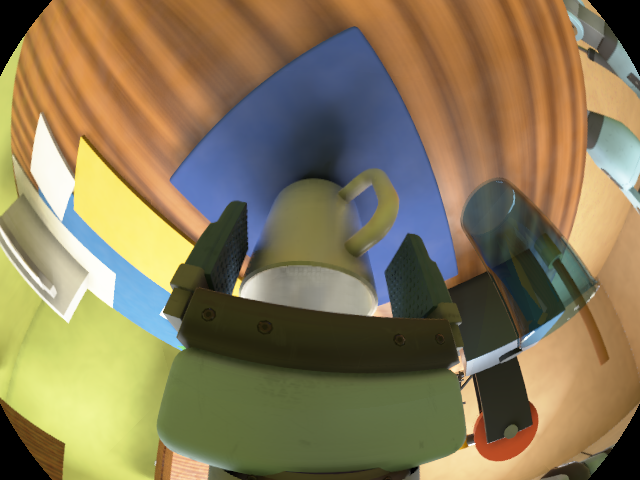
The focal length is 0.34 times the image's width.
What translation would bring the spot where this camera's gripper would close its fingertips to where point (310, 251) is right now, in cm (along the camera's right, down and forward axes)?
(-0.7, 0.5, -2.9)

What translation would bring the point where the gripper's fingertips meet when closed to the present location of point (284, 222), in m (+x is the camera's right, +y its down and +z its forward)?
(-0.023, -0.011, -0.006)

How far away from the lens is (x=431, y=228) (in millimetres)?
201

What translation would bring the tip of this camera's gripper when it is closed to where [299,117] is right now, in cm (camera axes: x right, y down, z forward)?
(-1.7, -8.9, 0.7)

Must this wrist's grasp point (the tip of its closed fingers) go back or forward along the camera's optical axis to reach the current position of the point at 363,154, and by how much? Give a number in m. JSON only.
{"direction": "forward", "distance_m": 0.024}

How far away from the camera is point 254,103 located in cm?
13.0

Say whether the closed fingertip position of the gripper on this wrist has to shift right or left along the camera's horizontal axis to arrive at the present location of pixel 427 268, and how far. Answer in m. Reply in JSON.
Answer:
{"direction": "right", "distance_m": 0.053}

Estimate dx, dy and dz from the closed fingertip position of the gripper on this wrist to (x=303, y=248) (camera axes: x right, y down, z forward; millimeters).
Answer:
(-11, 3, -27)

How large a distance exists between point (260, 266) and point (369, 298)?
7.0 cm

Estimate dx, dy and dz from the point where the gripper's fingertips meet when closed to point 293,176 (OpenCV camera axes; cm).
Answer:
(-2.4, -5.3, 3.9)

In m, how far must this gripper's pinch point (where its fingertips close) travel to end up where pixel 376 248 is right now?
0.11

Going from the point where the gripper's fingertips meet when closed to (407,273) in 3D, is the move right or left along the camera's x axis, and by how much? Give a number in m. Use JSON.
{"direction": "right", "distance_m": 0.047}

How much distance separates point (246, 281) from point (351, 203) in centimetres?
9.7

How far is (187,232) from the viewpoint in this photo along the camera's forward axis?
249mm

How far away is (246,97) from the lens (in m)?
0.13

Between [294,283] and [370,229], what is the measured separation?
10.1 cm

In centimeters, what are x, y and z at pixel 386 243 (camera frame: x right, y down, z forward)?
(6.9, 0.4, 21.6)

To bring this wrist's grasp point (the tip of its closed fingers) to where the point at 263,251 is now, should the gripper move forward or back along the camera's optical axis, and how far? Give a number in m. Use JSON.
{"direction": "back", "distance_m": 0.019}

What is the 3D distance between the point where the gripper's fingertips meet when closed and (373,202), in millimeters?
77

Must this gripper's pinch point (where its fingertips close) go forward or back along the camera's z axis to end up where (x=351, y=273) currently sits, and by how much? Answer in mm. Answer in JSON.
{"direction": "back", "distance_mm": 30}
